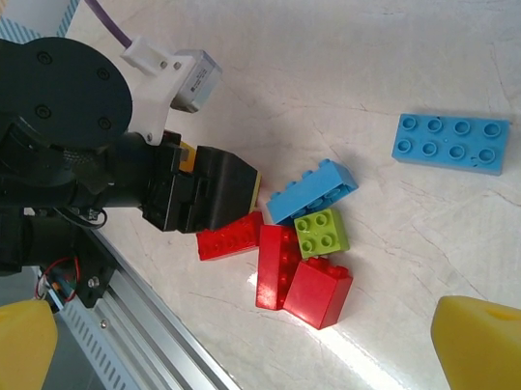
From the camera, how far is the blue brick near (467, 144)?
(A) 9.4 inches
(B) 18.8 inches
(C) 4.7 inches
A
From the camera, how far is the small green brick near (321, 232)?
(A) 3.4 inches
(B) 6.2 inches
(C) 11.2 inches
C
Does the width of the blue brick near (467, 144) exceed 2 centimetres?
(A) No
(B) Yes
B
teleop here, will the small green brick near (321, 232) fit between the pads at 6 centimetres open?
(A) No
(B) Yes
B
